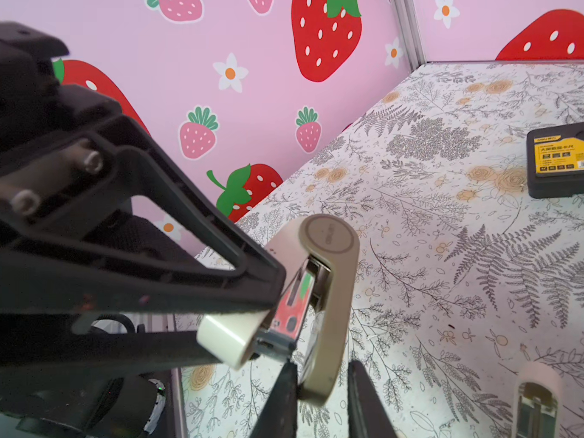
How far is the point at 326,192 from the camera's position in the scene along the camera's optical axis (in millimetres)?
506

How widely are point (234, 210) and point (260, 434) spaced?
614mm

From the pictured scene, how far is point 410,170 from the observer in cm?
42.6

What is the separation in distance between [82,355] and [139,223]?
2.13 inches

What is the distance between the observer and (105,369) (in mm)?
95

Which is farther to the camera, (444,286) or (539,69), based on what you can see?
(539,69)

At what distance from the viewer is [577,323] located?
0.670ft

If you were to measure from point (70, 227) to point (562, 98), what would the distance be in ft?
1.757

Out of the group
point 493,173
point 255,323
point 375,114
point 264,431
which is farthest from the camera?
point 375,114

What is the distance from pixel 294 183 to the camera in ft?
1.920

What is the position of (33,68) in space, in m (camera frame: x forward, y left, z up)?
(0.086, 0.070, 0.039)

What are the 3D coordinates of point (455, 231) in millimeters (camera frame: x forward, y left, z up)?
(317, -193, -14)

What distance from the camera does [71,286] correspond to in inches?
2.76

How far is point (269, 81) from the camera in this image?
1.936 ft

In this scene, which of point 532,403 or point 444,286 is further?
point 444,286

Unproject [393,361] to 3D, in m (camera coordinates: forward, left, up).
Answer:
(0.265, -0.098, -0.127)

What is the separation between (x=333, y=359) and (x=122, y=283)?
5.9cm

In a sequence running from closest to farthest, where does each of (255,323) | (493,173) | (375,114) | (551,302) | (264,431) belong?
(264,431) → (255,323) → (551,302) → (493,173) → (375,114)

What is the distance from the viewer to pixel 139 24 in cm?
48.5

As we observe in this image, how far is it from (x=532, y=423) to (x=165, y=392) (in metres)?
0.390

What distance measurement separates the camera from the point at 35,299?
0.232 ft

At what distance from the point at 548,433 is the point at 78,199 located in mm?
250

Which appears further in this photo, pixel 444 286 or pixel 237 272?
pixel 444 286
